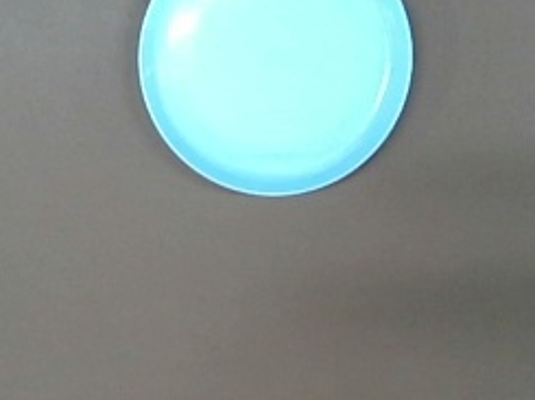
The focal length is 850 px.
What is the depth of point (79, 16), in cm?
59.1
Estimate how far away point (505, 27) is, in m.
0.581
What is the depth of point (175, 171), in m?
0.606
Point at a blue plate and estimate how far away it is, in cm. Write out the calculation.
Position in the image: (276, 57)
Edge pixels: (138, 57), (413, 57)
Apparent size = 413 - 138 = 275 px
Real size: about 18.7 cm
Depth = focal length * real size / apparent size = 850 * 18.7 / 275 = 57.8 cm
